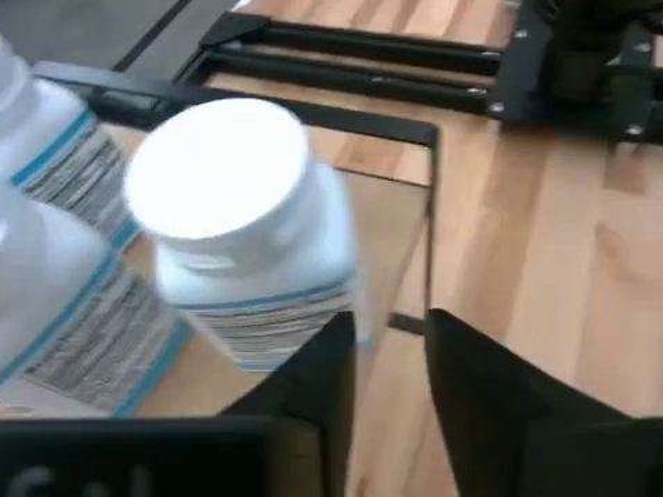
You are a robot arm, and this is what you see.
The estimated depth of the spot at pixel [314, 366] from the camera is 75 millimetres.
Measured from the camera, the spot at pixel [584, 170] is 358 millimetres away.
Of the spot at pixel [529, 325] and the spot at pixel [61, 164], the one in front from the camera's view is the spot at pixel [61, 164].
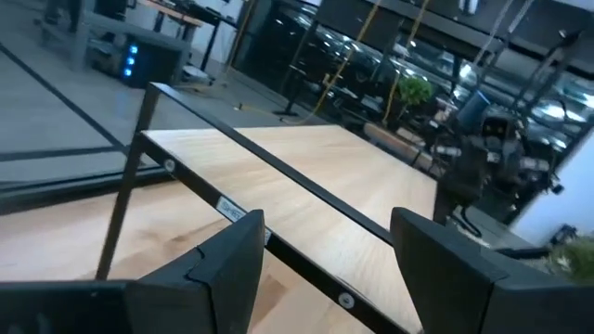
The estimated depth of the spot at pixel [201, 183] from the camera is 177 millimetres.
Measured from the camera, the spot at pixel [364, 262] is 174 millimetres away.
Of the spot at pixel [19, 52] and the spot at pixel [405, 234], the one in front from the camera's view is the spot at pixel [405, 234].
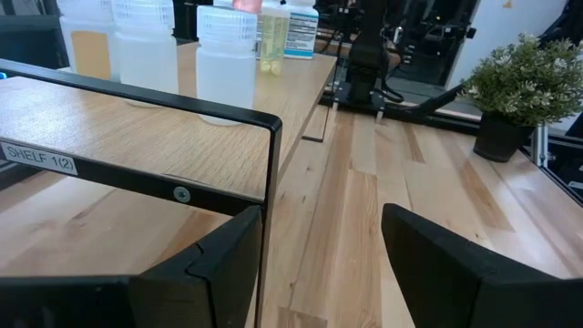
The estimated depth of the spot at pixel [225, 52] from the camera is 152 millimetres.
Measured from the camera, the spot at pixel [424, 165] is 508 millimetres away.
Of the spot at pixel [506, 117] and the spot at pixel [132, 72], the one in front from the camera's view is the spot at pixel [132, 72].
